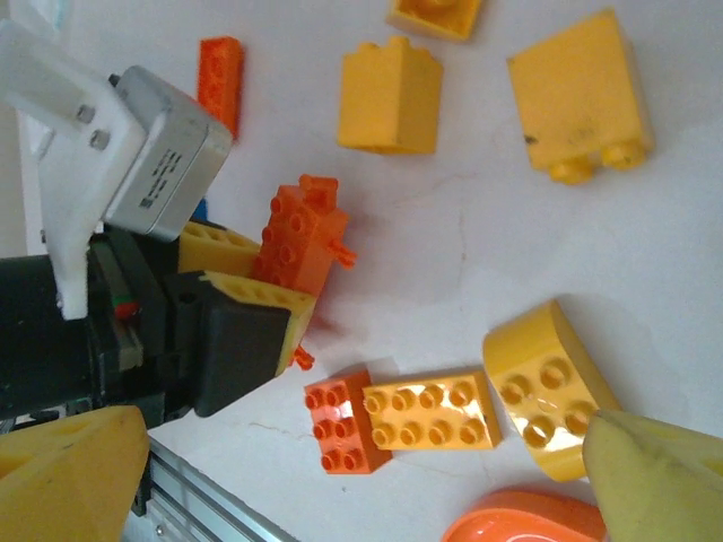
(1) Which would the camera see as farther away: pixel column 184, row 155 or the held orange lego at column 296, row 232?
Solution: the held orange lego at column 296, row 232
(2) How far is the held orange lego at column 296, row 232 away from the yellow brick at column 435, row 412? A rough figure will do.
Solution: 10 centimeters
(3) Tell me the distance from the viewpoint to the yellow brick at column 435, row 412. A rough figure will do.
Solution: 20 centimeters
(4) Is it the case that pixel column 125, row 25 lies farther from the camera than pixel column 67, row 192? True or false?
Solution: true
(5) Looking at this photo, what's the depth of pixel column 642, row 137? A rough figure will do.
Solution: 12 centimeters
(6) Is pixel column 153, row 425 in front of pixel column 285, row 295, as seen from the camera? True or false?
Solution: true
